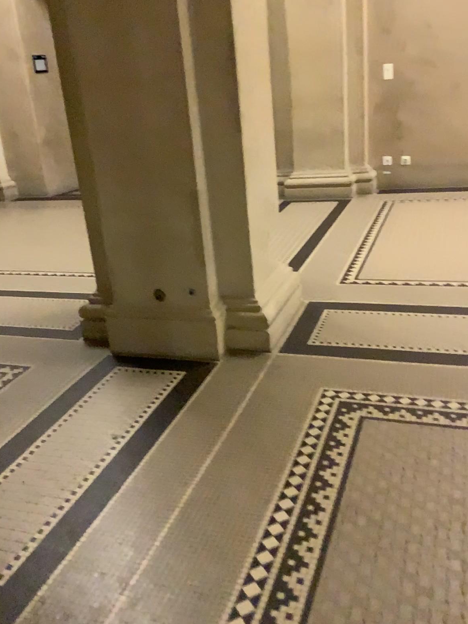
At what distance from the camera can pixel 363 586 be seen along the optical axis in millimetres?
1746

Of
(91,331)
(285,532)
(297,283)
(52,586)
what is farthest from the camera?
(297,283)

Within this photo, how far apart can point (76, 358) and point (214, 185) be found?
3.83 ft

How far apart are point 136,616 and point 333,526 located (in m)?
0.64

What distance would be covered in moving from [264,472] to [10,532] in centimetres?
86

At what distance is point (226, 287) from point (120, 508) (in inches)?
52.4

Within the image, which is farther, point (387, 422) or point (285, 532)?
point (387, 422)

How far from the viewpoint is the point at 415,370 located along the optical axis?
9.41 feet

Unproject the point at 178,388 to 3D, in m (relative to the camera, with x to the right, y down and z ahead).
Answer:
(-0.25, 0.35, 2.89)

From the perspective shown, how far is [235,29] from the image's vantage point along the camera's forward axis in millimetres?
2868

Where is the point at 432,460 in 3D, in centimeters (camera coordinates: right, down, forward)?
(69, 52, 223)

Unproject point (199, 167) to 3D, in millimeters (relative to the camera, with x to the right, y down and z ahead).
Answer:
(-163, -677, 2945)

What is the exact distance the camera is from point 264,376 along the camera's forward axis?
2.92 meters

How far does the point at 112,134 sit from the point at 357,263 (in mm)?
2036

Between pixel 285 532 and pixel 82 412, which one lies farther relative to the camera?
pixel 82 412

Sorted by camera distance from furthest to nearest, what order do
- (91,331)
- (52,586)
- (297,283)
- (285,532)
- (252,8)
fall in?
(297,283), (91,331), (252,8), (285,532), (52,586)

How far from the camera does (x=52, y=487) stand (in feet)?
7.47

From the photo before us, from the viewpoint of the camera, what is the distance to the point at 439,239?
464 centimetres

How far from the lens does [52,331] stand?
3.71m

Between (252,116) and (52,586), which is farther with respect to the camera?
(252,116)

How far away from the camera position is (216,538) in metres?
1.98

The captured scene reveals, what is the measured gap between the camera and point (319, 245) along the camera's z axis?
479cm

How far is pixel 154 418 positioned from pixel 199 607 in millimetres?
1018
